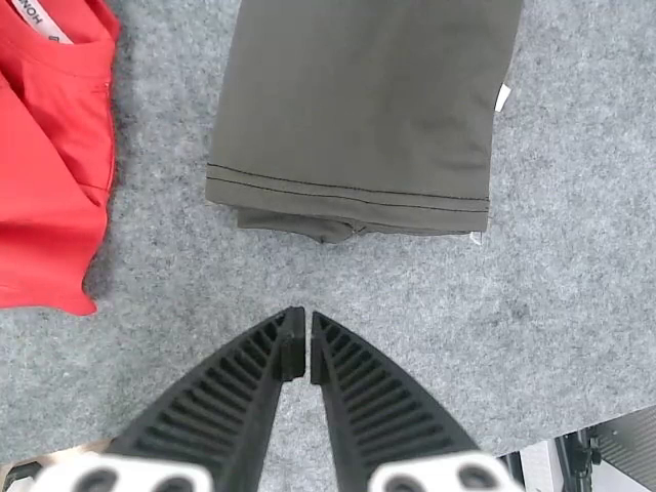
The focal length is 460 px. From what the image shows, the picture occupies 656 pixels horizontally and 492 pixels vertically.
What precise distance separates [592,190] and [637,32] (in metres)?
0.107

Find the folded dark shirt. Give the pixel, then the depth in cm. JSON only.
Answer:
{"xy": [359, 103], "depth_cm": 25.3}

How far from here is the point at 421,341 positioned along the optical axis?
0.305 metres

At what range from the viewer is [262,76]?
24.2 centimetres

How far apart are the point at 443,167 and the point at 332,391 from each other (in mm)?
181

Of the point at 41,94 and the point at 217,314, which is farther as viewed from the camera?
the point at 217,314

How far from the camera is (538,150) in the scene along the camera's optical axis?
0.995 feet

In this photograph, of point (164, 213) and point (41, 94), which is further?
point (164, 213)

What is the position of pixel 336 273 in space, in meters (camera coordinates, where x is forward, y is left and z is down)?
(0.286, 0.001, 0.016)

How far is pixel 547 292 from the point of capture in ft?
1.049

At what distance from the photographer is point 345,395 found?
0.100 metres

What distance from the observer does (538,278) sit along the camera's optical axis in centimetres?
31.7

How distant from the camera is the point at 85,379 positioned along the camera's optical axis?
0.262m

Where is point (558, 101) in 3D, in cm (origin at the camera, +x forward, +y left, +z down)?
(30.1, -14.2, -9.4)

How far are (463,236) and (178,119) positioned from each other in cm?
18.7

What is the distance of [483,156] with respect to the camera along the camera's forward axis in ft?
0.843

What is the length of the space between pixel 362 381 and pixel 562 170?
263 mm
